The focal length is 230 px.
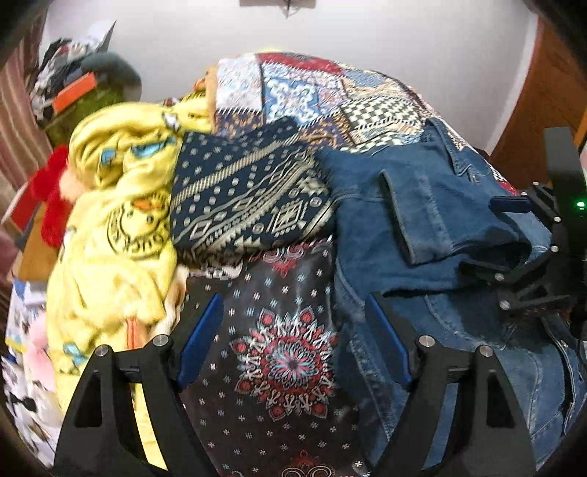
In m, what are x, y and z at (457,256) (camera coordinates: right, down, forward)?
(0.158, 0.019, 0.176)

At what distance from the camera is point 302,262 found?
0.224 m

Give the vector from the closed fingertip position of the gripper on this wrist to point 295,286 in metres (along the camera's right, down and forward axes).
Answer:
(0.002, 0.012, 0.078)

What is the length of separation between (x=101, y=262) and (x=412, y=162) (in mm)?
427

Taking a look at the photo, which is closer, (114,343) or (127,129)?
(114,343)

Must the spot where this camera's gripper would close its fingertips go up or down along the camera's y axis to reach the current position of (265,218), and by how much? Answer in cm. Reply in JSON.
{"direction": "up", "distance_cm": 5.5}

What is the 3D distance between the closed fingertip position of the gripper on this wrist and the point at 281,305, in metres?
0.073

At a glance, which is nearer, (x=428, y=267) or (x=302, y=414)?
(x=302, y=414)

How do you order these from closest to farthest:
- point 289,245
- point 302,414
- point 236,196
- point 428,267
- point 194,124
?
point 302,414, point 428,267, point 289,245, point 236,196, point 194,124

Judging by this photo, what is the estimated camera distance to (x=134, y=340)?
0.170m

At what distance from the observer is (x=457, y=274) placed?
0.171 meters

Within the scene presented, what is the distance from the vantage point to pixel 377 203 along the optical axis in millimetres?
211

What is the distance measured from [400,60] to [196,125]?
1.478 meters

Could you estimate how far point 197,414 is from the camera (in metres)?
0.139

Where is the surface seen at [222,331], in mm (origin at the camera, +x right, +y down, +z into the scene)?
(-63, 82, 178)

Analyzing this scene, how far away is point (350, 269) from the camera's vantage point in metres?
0.186

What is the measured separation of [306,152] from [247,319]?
249 millimetres

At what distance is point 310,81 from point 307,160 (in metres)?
0.319

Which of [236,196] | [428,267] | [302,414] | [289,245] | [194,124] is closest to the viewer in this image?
[302,414]

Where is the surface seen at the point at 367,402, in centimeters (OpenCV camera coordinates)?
(5.5, 12.4, 12.9)

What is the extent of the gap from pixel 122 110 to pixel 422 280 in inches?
19.12

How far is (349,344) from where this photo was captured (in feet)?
0.523

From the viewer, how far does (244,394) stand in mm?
154

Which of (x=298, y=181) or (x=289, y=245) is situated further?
(x=298, y=181)

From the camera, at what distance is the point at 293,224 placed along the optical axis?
0.758 ft

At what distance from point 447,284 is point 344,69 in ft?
2.141

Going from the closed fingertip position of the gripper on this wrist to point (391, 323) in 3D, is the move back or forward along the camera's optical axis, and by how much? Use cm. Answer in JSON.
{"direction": "back", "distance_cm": 4.9}
